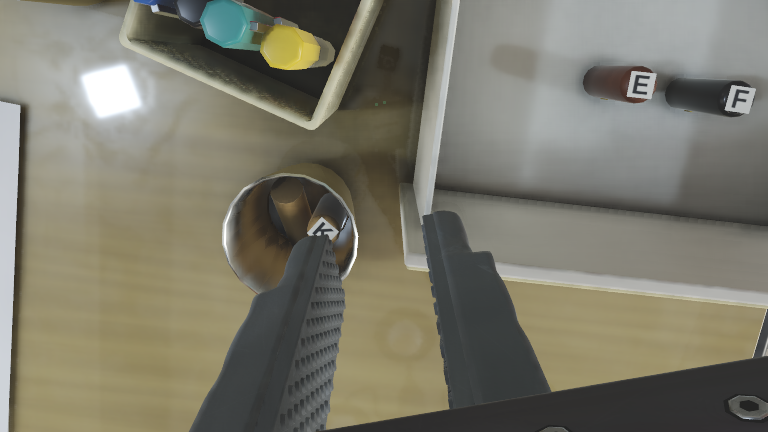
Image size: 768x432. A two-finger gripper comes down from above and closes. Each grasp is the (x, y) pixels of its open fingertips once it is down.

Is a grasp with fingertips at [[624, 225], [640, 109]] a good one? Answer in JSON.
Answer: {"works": false, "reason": "finger_hits_object"}

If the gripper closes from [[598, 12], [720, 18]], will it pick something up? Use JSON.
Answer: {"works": false, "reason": "misses"}

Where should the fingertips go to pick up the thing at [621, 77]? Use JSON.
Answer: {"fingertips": [[609, 121], [622, 44]]}

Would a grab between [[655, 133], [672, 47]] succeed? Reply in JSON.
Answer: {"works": false, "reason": "slips"}

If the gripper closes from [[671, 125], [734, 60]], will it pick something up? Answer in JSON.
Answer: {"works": true}

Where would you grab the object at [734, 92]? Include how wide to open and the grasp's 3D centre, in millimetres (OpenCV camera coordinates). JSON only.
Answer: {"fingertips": [[697, 133], [714, 56]], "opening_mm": 40, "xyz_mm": [170, -64, 314]}

